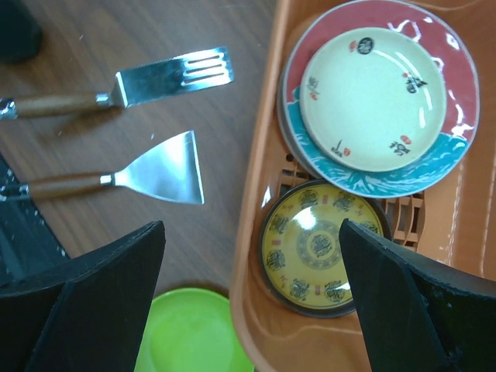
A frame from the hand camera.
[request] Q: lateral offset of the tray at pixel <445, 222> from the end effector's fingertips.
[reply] 230 mm to the right
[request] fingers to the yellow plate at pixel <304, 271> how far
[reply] ~212 mm
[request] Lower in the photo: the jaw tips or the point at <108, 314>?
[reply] The point at <108, 314>
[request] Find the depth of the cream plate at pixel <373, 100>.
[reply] ~326 mm
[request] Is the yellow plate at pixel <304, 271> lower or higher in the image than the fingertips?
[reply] Lower
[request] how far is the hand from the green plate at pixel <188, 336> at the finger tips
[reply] ~276 mm
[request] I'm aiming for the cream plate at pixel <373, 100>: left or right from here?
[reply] Right
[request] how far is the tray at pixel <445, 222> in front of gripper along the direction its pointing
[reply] ~120 mm
